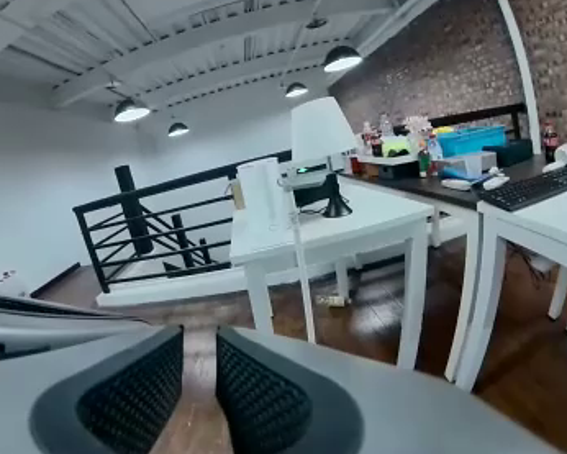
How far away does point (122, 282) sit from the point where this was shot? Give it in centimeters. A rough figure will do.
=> About 185 centimeters.
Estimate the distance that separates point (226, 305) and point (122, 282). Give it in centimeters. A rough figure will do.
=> About 100 centimeters.
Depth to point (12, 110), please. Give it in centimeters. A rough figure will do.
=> About 166 centimeters.
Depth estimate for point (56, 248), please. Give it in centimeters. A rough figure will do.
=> About 244 centimeters.
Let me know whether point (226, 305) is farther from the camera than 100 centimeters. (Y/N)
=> Y.
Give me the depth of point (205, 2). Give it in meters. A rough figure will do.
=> About 1.81 meters.
